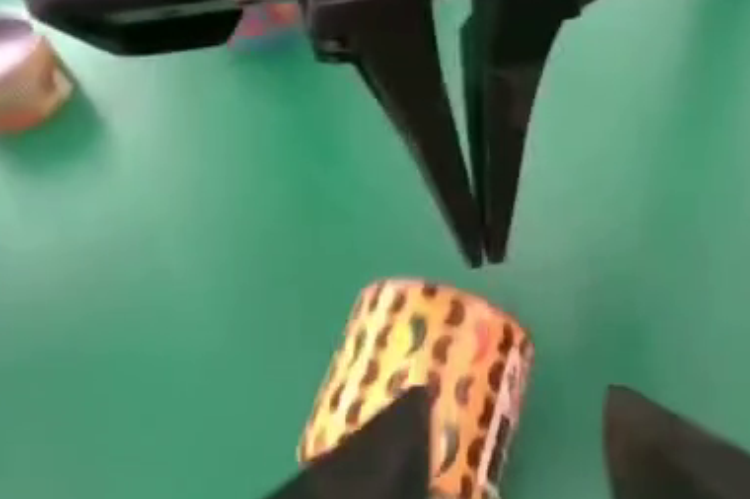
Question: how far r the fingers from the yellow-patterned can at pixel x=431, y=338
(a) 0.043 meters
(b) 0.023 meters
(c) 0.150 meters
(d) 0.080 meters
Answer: (d)

